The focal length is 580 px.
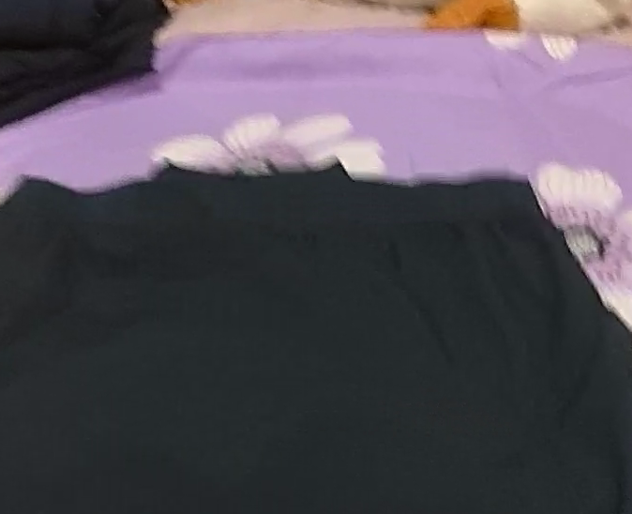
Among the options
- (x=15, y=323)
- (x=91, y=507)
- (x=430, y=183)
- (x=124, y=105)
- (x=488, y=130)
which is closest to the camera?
(x=91, y=507)

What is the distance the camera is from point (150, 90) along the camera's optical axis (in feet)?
2.251

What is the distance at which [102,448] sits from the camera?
0.923 feet

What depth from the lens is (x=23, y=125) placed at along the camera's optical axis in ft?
2.161

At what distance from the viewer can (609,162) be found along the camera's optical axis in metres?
0.531

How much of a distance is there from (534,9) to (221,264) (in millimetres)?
580

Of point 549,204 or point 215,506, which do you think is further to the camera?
point 549,204

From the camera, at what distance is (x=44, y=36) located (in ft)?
2.109

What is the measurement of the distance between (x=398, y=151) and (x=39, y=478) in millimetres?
420

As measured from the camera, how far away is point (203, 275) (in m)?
0.368

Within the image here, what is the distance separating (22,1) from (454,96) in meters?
0.544

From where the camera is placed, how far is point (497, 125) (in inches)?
23.30

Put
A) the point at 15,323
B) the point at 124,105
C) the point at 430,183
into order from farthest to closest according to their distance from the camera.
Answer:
the point at 124,105 > the point at 430,183 > the point at 15,323

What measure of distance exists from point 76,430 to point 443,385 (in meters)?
0.200

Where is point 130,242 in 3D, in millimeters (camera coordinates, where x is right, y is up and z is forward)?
(-134, 14, 409)

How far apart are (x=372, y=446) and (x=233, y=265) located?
15.6 centimetres

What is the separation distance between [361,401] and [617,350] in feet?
0.463

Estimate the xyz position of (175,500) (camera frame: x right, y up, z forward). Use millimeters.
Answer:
(-68, -116, 255)

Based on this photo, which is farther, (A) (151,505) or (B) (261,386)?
(B) (261,386)

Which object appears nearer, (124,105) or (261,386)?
(261,386)

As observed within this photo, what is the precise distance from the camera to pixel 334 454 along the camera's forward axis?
0.885 ft

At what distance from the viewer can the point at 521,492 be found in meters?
0.231

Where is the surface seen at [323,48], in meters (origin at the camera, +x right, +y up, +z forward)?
(0.012, 0.256, 0.677)
